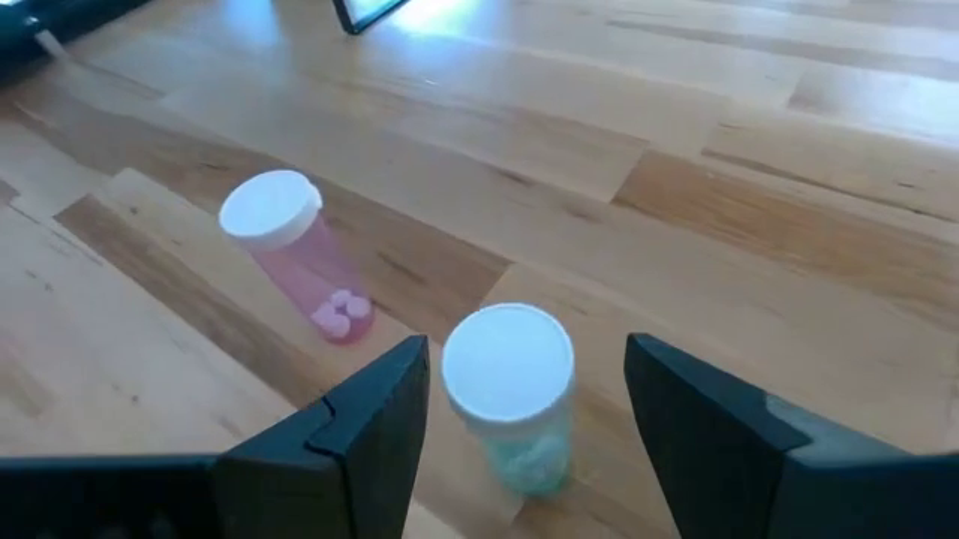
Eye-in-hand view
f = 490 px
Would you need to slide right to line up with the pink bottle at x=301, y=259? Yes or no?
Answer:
no
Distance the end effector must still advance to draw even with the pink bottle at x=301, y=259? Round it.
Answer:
Roughly 4 cm.
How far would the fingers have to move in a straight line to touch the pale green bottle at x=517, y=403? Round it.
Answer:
Distance is 2 cm.
